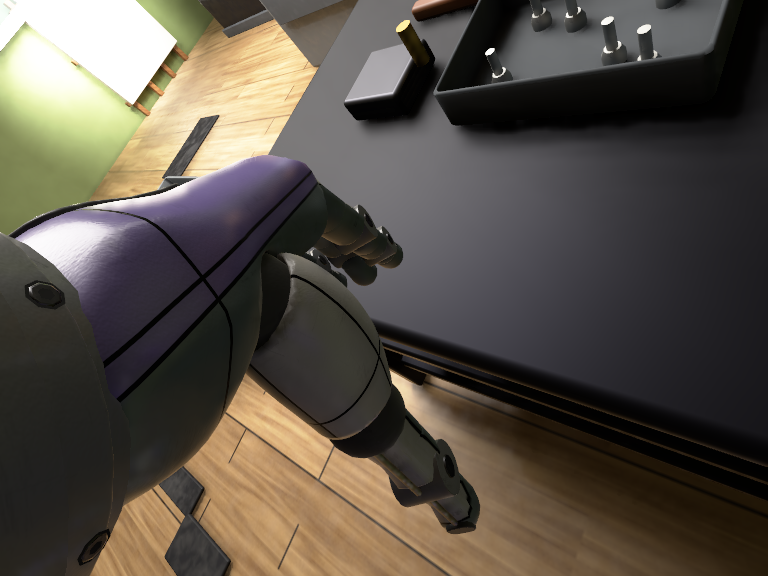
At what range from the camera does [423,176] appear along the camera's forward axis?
59.3 centimetres

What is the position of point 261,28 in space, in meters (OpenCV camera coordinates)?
(-1.108, -2.347, 3.905)

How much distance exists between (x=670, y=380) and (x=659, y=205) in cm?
16.4

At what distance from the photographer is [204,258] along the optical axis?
72 mm

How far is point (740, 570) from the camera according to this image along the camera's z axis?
80.4 centimetres

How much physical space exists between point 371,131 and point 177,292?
69.9cm

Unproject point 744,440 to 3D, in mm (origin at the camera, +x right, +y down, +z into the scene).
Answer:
(245, 104, 294)

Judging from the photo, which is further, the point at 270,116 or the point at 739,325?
the point at 270,116

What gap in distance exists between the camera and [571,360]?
0.377 metres

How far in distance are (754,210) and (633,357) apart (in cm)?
15.5

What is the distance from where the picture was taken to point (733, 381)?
31.0 cm

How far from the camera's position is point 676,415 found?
0.320 meters

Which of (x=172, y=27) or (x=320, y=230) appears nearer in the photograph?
(x=320, y=230)

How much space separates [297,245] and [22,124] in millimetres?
5358

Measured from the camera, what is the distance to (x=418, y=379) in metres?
1.319

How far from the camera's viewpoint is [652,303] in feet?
1.188

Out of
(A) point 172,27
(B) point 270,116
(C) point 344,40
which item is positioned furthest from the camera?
(A) point 172,27

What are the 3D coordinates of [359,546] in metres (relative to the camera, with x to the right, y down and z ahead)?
(-0.070, 0.734, 1.226)

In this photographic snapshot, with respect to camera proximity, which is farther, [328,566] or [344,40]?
[328,566]

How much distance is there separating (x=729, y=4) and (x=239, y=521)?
1.744m

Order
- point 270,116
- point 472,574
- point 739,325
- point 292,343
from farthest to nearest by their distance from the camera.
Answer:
1. point 270,116
2. point 472,574
3. point 739,325
4. point 292,343

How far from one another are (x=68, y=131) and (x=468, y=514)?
214.57 inches

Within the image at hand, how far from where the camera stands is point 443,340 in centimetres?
45.8
